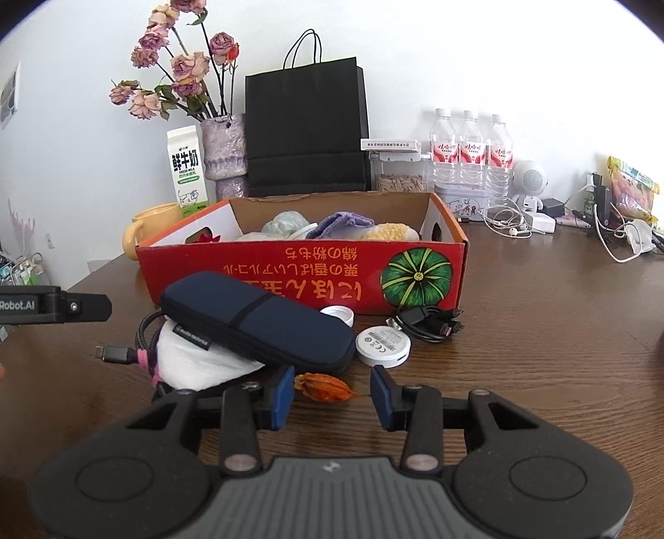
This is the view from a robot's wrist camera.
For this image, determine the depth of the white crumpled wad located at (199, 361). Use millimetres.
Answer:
176
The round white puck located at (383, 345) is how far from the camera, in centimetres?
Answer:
21.5
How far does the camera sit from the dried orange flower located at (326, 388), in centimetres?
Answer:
14.6
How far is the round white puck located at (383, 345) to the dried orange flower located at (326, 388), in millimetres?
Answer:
80
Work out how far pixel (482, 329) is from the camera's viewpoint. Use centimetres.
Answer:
23.9
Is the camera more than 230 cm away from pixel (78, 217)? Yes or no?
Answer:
no
